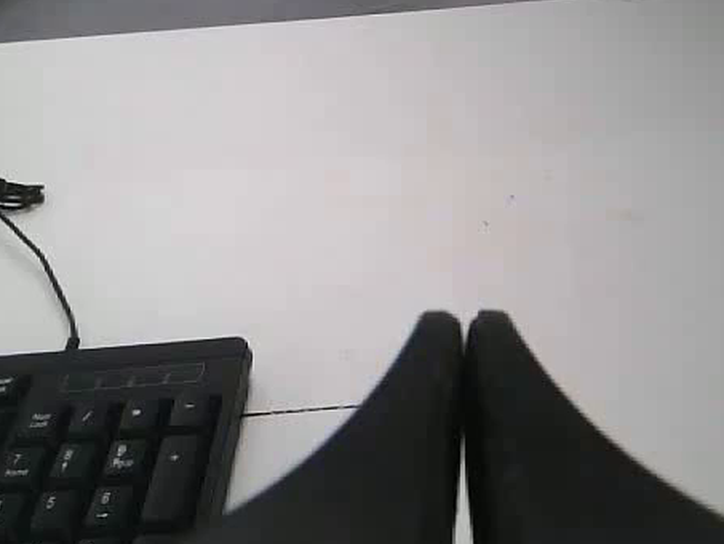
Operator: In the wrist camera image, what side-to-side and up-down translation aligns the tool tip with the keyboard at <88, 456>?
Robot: Left by 13.3 centimetres, down by 12.0 centimetres
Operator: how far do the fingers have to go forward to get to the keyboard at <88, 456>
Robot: 13.9 centimetres
